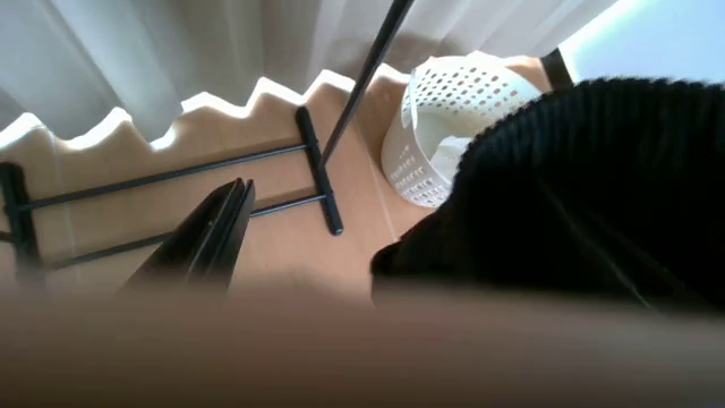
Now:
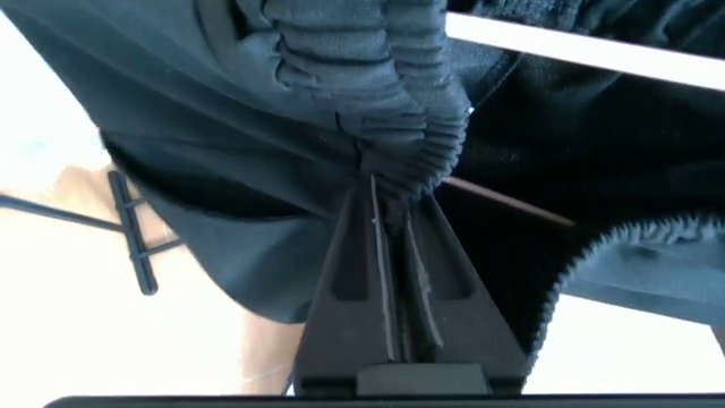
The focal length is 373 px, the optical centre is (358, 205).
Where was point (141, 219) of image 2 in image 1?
[41, 225]
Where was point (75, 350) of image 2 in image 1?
out of view
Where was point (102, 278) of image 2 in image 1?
out of view
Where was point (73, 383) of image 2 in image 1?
out of view
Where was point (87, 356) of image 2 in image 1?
out of view
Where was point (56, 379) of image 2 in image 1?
out of view
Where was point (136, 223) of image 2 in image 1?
[31, 230]
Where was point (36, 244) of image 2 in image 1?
out of view
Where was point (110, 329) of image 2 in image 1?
out of view
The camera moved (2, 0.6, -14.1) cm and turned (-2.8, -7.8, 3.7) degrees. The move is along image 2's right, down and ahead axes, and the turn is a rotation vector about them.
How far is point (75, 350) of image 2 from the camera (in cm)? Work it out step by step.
In image 1: out of view, so can't triangulate
Estimated depth ≈ 107.2 cm
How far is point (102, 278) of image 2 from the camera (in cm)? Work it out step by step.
In image 1: out of view, so can't triangulate
Estimated depth ≈ 113.9 cm
